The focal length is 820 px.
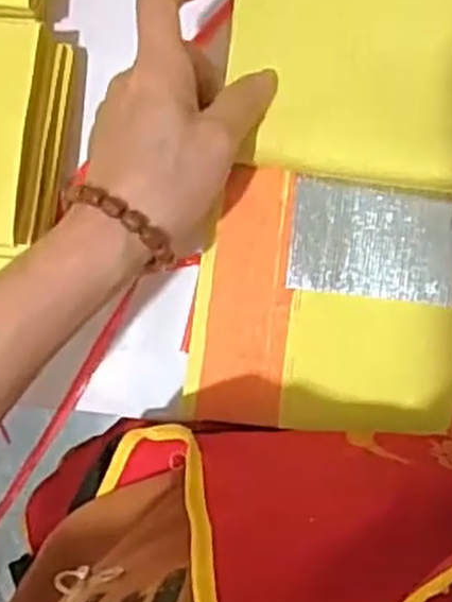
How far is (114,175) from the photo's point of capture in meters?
0.339

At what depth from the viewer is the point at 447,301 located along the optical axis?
0.402 meters

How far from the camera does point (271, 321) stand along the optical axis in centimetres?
40.5

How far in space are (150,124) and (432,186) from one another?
14.8 centimetres

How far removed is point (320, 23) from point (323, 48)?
1.2 centimetres

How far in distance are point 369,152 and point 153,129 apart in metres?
0.119

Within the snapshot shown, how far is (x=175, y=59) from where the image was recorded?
35.2 cm

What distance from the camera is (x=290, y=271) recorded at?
1.329 feet

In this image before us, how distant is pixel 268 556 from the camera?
24.6 cm

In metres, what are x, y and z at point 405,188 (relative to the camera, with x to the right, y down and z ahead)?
(0.090, -0.056, 0.404)

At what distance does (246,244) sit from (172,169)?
80 mm

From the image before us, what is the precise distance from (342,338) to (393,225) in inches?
2.43

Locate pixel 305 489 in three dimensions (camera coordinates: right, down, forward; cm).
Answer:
(2.9, 6.8, 29.5)

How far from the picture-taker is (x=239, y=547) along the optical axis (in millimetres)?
248

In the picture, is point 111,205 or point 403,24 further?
point 403,24

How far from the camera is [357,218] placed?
406 mm

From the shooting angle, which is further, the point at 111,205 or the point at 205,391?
the point at 205,391

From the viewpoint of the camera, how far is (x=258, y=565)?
0.240m

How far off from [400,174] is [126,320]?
0.168m

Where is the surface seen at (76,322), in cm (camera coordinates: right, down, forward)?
(-5.8, 0.8, 33.2)
